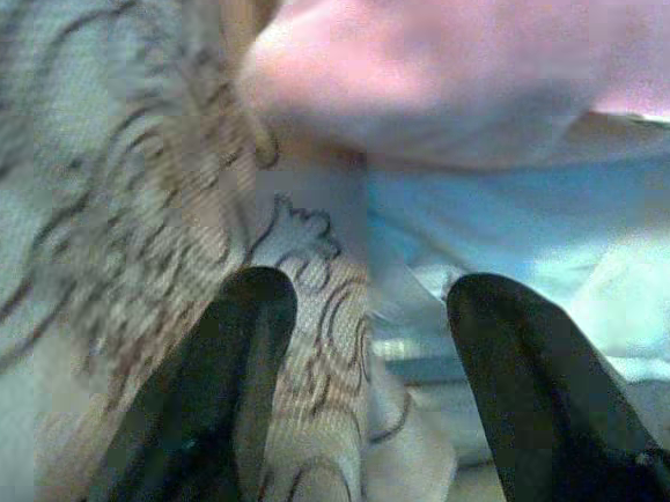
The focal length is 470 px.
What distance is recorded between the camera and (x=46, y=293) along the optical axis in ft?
0.23

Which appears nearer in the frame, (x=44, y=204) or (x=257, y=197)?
(x=44, y=204)

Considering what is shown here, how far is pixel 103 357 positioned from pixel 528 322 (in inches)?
2.76

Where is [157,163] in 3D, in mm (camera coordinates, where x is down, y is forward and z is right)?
(-17, 88, -33)

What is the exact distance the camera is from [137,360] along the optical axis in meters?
0.08

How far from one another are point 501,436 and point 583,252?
133 mm

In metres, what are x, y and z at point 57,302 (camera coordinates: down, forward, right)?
(0.008, 0.073, -0.043)

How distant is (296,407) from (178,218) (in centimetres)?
5.5

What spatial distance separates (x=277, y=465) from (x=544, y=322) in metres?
0.07

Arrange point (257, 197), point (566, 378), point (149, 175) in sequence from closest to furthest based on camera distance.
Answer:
point (566, 378) → point (149, 175) → point (257, 197)

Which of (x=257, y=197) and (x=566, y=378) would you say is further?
(x=257, y=197)

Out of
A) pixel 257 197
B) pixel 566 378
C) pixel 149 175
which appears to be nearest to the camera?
pixel 566 378

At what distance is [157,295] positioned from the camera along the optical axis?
0.287ft

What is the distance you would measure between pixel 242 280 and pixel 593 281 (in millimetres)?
157

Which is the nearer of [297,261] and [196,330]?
[196,330]

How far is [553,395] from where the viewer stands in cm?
6.5

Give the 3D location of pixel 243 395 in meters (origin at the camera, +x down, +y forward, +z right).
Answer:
(0.021, 0.068, -0.013)

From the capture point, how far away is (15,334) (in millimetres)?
68

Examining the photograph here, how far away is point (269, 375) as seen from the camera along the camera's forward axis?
8.5 centimetres

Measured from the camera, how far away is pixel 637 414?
0.06 meters

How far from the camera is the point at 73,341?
0.07 meters

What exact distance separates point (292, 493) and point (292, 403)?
0.02m

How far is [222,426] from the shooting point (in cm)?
6.3
